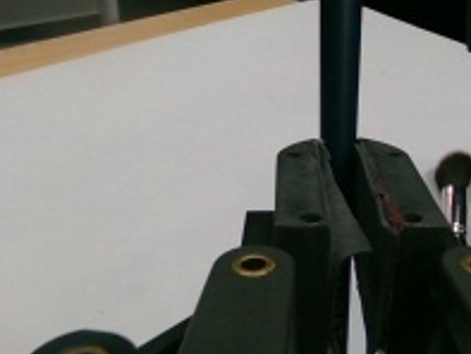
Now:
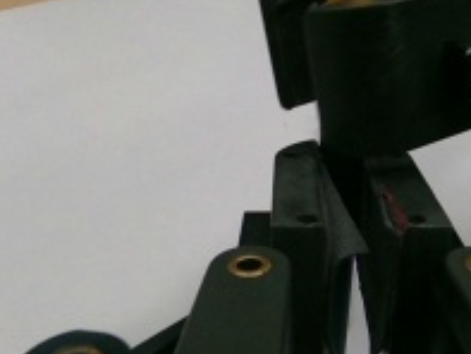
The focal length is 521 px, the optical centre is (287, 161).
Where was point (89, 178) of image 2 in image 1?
[222, 218]
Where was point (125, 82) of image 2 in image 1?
[241, 121]
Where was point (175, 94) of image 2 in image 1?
[289, 134]
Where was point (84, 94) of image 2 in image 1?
[206, 132]
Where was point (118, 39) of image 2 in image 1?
[229, 76]
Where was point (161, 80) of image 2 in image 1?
[273, 119]
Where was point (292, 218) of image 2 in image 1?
on the gripper
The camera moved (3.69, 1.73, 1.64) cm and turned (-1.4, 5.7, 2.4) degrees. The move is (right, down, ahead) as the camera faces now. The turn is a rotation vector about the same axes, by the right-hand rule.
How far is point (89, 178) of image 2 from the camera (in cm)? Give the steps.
Same point in image 1: (222, 218)
Lens distortion: small
With the camera's turn undone = (222, 218) rotated by (1.4, -5.7, -2.4) degrees = (171, 210)
Parallax in x = 171 − 89 = 82 px
Pixels from centre = 171 − 287 = -116 px
Depth = (focal length × move right − pixels from centre × move ahead) / parallax = (521 × 3.69 − (-116) × 1.64) / 82 = (1922.49 − (-190.24)) / 82 = 2112.73 / 82 = 25.8 cm
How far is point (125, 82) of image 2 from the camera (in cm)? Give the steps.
Same point in image 1: (241, 121)
Lens distortion: small
With the camera's turn undone = (241, 121) rotated by (1.4, -5.7, -2.4) degrees = (186, 111)
Parallax in x = 186 − 125 = 61 px
Pixels from centre = 186 − 287 = -101 px
Depth = (focal length × move right − pixels from centre × move ahead) / parallax = (521 × 3.69 − (-101) × 1.64) / 61 = (1922.49 − (-165.64)) / 61 = 2088.13 / 61 = 34.2 cm
